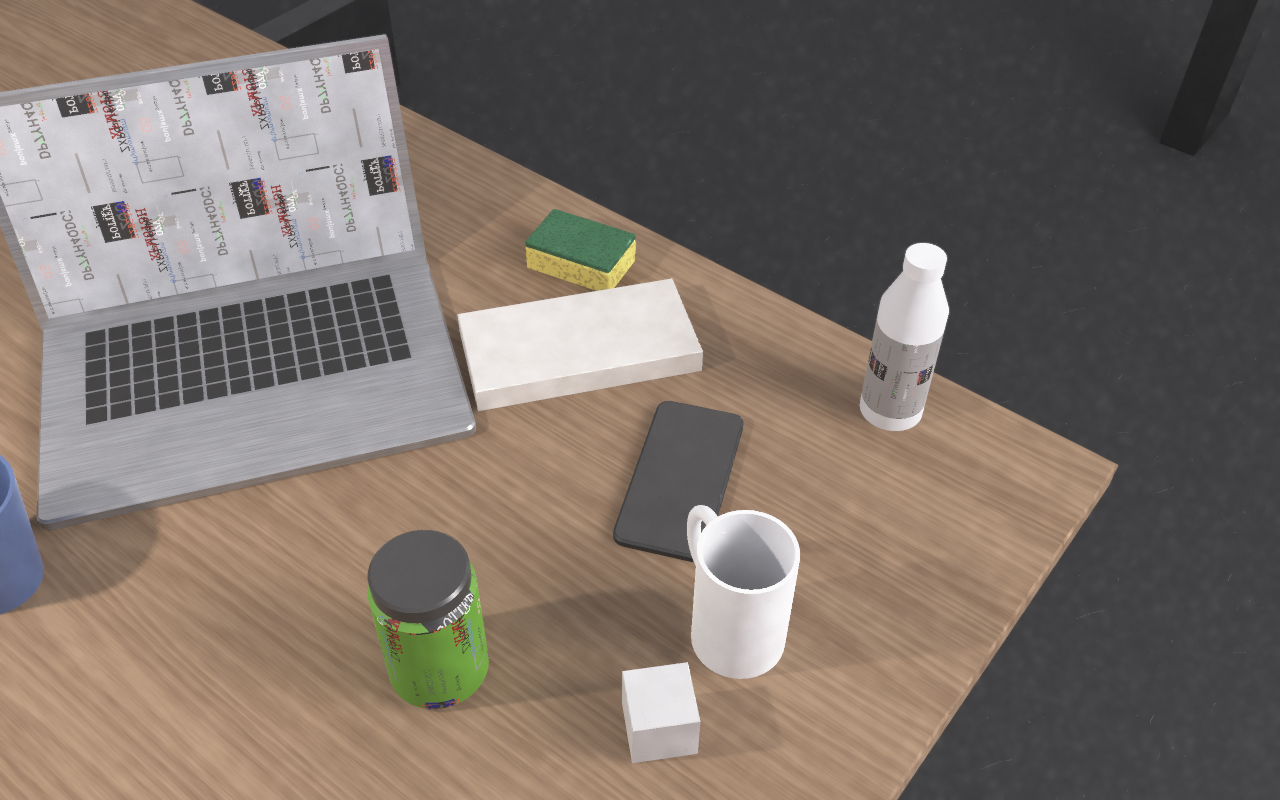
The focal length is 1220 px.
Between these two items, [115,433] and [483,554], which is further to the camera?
[115,433]

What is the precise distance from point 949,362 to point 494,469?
5.212 feet

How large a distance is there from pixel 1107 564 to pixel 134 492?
5.360 feet

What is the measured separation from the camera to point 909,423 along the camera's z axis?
99.7 centimetres

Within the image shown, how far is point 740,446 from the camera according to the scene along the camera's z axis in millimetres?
988

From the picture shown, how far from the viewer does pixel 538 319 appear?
41.47 inches

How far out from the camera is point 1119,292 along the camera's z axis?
252.4 centimetres

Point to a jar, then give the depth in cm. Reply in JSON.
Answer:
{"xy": [428, 618], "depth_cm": 74.5}

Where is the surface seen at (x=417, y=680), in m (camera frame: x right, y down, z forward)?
(-0.144, 0.182, 0.792)

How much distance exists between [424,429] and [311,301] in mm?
192

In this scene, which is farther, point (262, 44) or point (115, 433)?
point (262, 44)

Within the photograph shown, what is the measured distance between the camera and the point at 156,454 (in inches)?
37.84

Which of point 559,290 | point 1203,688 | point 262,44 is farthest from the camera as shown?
point 1203,688

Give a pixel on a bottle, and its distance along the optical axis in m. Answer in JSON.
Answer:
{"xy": [906, 341], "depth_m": 0.928}

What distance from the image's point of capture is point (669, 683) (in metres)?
0.790

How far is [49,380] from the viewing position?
101.5cm

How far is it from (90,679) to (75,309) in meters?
0.365

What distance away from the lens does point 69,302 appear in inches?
41.41

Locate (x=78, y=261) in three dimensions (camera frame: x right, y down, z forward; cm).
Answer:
(-47.6, -11.7, 103.5)
